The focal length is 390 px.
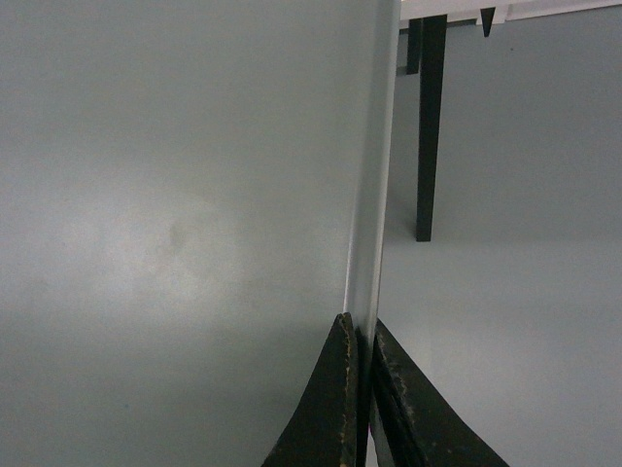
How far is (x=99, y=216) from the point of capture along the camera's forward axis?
0.13m

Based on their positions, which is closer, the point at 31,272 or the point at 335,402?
the point at 335,402

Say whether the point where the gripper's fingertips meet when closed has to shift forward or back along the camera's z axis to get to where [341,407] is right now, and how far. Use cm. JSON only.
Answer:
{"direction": "back", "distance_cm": 3.3}

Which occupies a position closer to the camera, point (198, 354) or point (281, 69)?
point (198, 354)

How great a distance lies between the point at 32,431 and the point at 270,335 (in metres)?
0.08

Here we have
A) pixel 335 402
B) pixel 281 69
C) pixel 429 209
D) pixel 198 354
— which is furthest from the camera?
pixel 429 209

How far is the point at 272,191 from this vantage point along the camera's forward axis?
11.8 centimetres

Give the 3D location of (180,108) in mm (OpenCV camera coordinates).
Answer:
(-48, -46, 135)

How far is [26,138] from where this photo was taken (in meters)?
0.14

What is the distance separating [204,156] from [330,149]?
0.04 m

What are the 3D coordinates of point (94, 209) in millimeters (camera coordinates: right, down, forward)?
(-76, -10, 131)

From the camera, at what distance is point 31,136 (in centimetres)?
14.4

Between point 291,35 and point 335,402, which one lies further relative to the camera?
point 291,35

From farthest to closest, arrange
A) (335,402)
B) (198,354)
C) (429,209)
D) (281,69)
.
(429,209) → (281,69) → (198,354) → (335,402)

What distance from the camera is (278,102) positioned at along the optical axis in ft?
0.42

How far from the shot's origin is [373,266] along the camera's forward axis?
101mm

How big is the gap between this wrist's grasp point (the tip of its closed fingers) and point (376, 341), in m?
0.02

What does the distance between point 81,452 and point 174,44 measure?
0.14 m

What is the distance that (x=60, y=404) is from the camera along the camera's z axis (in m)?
0.12

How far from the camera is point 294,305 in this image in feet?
0.36

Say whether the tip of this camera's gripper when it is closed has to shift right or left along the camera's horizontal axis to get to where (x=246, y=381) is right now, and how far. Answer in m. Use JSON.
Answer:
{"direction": "left", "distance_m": 0.029}

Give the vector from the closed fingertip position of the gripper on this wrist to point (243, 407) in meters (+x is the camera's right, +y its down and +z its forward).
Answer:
(-0.030, 0.024, 0.007)

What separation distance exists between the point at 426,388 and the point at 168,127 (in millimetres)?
114

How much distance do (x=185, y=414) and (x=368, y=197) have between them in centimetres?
8.4

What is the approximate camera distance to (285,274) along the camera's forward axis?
0.11 meters

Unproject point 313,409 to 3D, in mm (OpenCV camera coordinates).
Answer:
(-1, 29, 67)
